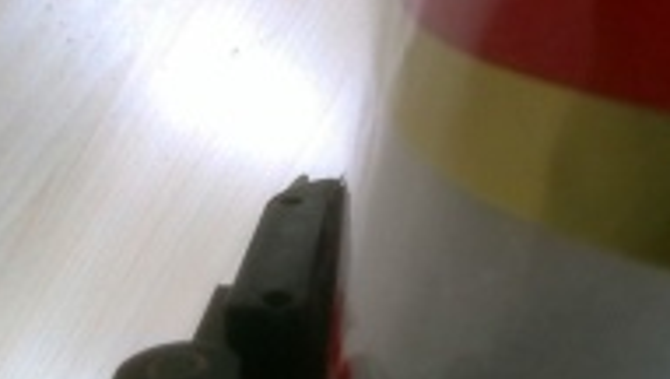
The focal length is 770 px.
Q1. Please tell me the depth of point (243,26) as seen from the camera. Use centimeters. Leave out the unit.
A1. 33.9

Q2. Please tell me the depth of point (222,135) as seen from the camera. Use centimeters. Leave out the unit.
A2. 38.1

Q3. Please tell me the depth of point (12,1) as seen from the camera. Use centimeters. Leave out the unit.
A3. 21.5

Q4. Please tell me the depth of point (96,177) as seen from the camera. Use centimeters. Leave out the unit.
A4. 30.1

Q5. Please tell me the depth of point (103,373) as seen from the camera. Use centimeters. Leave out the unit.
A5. 41.3

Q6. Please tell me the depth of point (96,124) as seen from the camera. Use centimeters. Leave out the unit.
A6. 28.1

